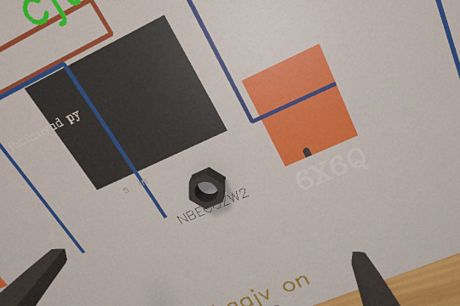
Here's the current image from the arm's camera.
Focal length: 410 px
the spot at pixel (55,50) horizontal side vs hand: Left.
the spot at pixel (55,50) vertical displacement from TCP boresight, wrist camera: Up: 6.5 cm.
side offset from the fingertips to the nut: Left: 1.0 cm.
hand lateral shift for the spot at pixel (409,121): Right: 8.5 cm.
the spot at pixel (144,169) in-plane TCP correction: Left: 3.8 cm, up: 0.9 cm.
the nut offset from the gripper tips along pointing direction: 5.0 cm.
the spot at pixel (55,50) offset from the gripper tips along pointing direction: 5.5 cm.
